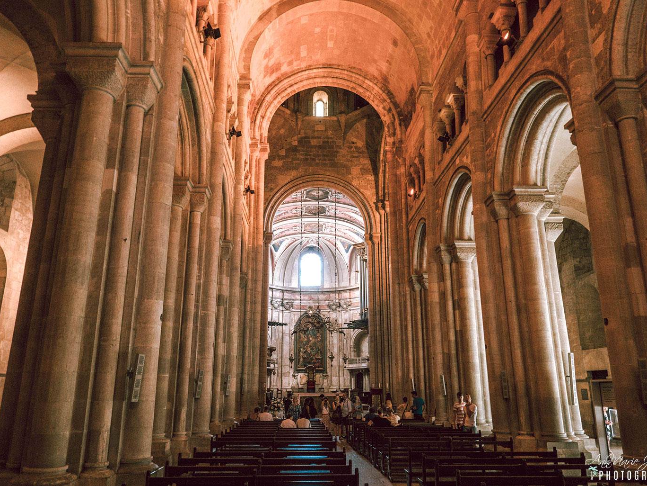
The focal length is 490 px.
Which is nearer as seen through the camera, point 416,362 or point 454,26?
point 454,26

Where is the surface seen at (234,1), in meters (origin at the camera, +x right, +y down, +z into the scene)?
(-2.82, -7.64, 15.39)

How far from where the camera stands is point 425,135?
59.1 feet

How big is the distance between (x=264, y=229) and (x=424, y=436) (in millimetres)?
19787

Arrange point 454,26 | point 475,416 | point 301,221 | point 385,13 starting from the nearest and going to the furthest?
point 475,416 → point 454,26 → point 385,13 → point 301,221

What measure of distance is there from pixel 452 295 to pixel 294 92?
12998mm

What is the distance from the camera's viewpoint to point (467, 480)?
15.2 feet

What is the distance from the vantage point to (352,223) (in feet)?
135

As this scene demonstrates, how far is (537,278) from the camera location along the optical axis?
421 inches

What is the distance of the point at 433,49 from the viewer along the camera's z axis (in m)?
17.6

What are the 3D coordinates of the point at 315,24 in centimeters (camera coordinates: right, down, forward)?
(-33, -930, 2079)

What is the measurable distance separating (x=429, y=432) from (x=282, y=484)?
21.6 feet

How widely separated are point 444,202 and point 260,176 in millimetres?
10181

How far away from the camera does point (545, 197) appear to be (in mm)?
11070

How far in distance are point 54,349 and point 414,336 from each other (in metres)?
16.7

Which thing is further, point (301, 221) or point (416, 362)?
point (301, 221)

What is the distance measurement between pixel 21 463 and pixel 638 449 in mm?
7638

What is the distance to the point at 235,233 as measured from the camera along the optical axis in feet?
55.7

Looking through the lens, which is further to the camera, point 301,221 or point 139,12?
point 301,221

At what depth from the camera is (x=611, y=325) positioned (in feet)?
22.5

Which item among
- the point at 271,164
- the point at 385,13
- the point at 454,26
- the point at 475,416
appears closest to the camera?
the point at 475,416

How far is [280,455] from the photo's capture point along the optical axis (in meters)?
6.69

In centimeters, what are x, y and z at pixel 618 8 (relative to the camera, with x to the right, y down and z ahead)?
(436, -346, 725)
